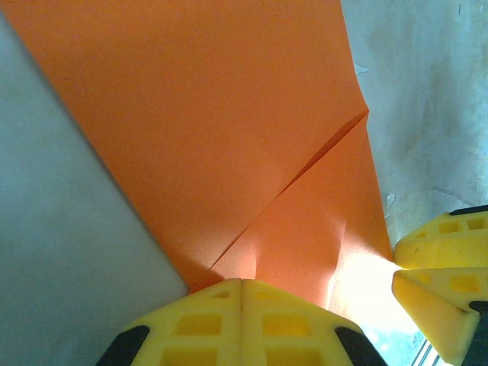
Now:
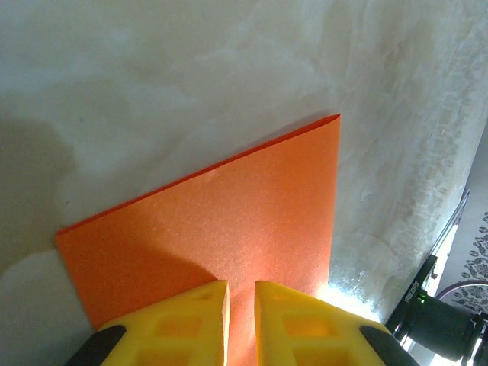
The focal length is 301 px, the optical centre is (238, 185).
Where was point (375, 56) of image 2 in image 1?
out of view
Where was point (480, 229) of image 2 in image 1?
out of view
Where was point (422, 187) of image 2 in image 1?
[465, 88]
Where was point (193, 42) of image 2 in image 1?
out of view
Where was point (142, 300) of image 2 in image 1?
moved
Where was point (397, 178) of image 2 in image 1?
[413, 60]
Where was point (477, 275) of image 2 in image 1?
out of view
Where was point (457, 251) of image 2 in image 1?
out of view
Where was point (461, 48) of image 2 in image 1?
out of view
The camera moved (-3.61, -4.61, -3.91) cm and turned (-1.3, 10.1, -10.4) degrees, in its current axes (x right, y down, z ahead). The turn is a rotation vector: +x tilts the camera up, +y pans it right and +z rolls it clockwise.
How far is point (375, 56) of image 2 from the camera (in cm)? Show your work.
Match in image 1: out of view, so can't triangulate
Depth by eye ≈ 12.2 cm
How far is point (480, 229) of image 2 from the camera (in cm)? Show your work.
Match in image 1: out of view, so can't triangulate
Depth by eye ≈ 58.3 cm
